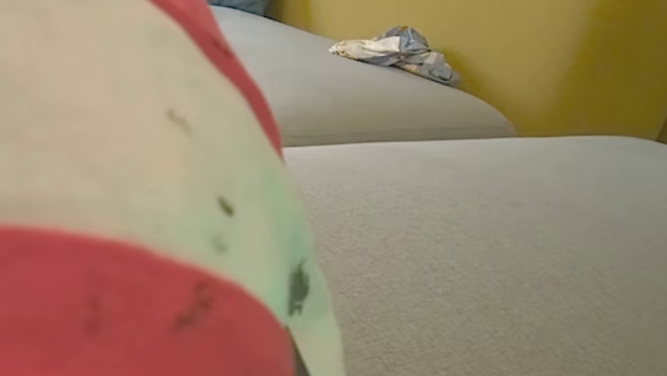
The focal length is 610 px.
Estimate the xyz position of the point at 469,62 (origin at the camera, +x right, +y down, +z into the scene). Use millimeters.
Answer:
(241, -225, 1212)

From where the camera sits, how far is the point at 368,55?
3.820 feet

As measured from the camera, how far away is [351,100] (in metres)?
0.950

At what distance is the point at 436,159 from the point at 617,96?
0.518 metres

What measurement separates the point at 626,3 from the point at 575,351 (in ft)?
2.558

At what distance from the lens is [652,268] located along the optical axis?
552mm

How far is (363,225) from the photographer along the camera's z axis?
522 mm

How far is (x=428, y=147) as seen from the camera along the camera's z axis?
30.33 inches

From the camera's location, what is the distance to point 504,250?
0.531 meters

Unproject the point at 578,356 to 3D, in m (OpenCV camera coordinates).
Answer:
(0.150, 0.106, 0.412)

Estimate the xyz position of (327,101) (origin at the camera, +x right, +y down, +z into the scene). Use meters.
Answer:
(-0.011, -0.125, 0.930)

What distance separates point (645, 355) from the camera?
1.415 ft

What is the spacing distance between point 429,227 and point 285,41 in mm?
768

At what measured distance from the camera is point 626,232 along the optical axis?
617mm

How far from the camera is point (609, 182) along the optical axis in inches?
29.43
